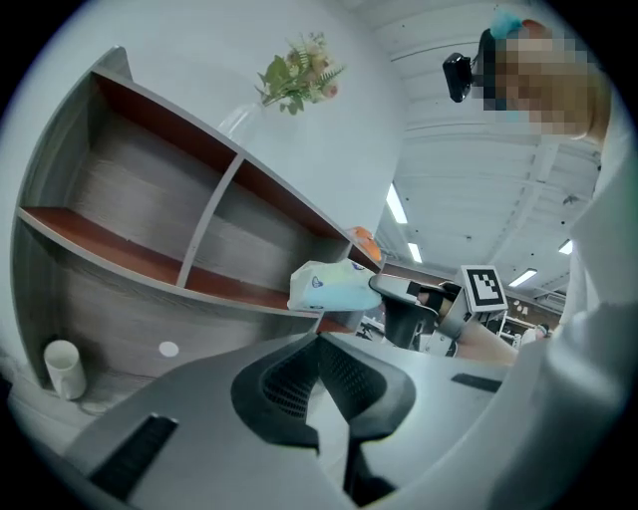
(1) What distance is point [331, 179] from the camera at in inches?
Solution: ~18.3 inches
(2) What distance is point [359, 161] from the camera at in inches?
Solution: ~21.4 inches
(3) What distance is point [324, 119] from the camera at in inches?
Solution: ~15.2 inches
(4) What distance is point [197, 339] from the camera at in inches?
Solution: ~11.5 inches
(5) What distance is point [426, 237] from the camera at in inches?
Solution: ~123.3 inches
(6) What distance is point [312, 181] from the camera at in inches?
Solution: ~16.4 inches
